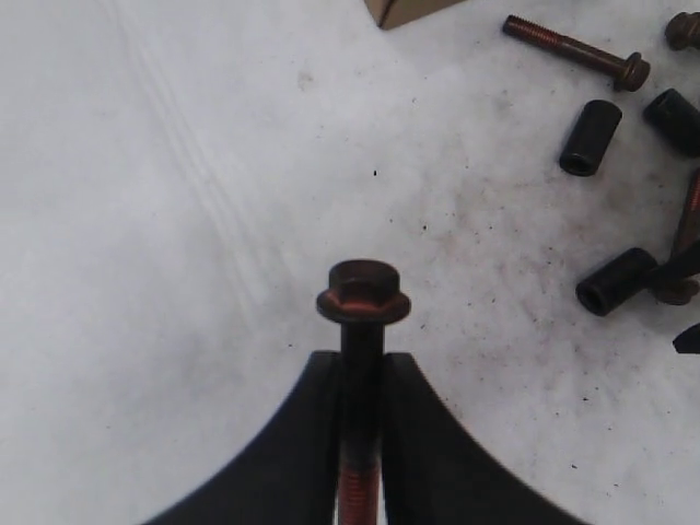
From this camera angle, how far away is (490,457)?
7.8cm

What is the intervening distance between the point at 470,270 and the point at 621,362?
8.1 centimetres

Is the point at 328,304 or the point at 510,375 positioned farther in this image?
the point at 510,375

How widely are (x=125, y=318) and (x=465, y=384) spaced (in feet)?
0.475

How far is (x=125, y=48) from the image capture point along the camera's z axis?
240 millimetres

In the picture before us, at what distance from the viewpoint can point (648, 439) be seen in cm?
24.4

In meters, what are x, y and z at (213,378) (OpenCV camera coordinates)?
(-0.056, 0.057, 0.219)

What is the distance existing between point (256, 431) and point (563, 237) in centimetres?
16.4

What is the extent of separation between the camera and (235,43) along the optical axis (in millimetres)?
249

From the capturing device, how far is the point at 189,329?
8.72 inches

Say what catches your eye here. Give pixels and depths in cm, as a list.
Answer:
- held bolt (362, 296): 10.1 cm
- loose sleeve (591, 137): 25.2 cm

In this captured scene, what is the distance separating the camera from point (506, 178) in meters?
0.258

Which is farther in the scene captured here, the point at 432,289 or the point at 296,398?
the point at 432,289

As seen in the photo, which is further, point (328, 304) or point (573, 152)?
point (573, 152)

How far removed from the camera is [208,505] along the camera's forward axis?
63mm

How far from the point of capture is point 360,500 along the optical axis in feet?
0.385

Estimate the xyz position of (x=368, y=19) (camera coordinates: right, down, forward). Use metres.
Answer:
(0.008, -0.106, 0.262)

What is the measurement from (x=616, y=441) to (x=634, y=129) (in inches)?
5.94
